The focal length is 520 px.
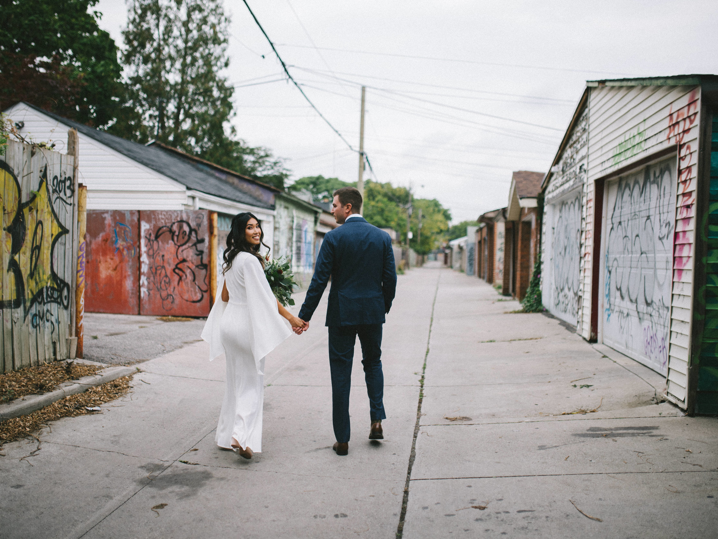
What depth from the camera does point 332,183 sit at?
75294 mm

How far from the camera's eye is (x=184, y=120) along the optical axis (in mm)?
29260

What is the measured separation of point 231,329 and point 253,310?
225mm

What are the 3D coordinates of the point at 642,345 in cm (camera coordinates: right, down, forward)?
(331, 89, 622)

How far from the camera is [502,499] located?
10.1 ft

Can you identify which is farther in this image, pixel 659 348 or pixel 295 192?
pixel 295 192

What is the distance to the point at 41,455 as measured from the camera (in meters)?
3.65

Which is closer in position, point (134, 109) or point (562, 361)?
point (562, 361)

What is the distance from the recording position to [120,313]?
10760mm

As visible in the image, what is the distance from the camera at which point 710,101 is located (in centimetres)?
431

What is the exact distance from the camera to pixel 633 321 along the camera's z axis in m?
6.52

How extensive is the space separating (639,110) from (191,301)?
8.34 m

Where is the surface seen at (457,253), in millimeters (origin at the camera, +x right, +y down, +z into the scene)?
(10927, -1829, 58359)

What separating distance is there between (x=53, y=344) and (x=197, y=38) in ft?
89.8

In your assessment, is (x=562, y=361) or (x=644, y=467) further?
(x=562, y=361)

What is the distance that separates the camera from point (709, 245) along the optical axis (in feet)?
14.0

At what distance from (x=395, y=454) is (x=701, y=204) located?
3.15 metres

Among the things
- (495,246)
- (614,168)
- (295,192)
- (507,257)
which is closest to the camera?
(614,168)

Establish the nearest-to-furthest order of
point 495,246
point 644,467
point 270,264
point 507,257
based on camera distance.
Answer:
point 644,467
point 270,264
point 507,257
point 495,246

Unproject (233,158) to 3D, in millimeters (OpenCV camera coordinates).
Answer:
(-8424, -7420, 34791)

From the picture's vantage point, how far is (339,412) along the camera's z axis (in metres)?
3.81

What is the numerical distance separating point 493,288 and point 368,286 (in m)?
19.0

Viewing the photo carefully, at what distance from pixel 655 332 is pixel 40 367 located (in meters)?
6.52
